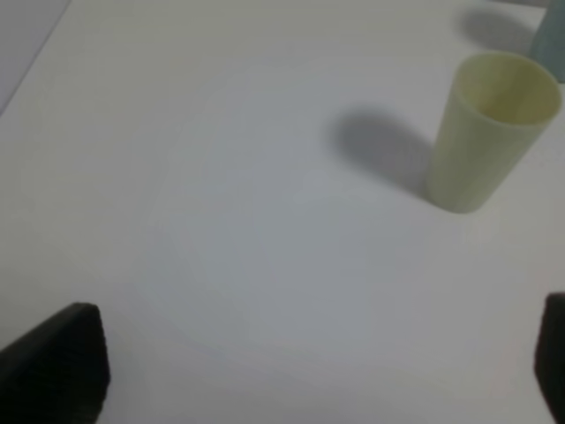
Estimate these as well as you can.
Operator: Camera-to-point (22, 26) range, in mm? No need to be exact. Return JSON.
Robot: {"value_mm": 464}
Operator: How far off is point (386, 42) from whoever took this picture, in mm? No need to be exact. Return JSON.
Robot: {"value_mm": 516}
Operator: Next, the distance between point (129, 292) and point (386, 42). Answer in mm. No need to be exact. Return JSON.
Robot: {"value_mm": 341}
